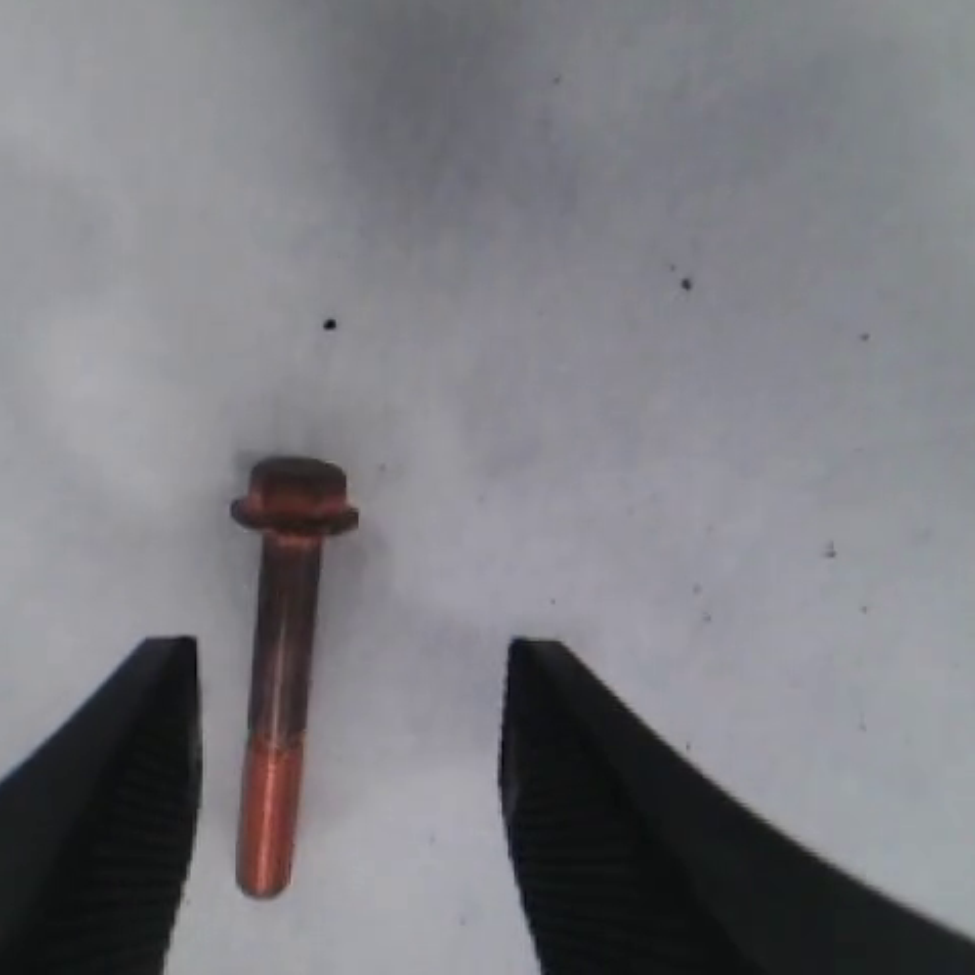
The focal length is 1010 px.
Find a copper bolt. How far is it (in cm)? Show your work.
Pixel: (285, 670)
Endpoints: (294, 457), (298, 816)
Apparent span = sqrt((298 - 294)**2 + (816 - 457)**2) = 359 px
Physical span ~ 6.3 cm
Distance from the camera = focal length * physical span / apparent span = 1010 * 6.3 / 359 = 17.7 cm
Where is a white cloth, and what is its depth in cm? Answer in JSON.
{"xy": [711, 197], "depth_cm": 16.9}
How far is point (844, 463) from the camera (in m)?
0.170
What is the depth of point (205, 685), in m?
0.177
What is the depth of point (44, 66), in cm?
17.3
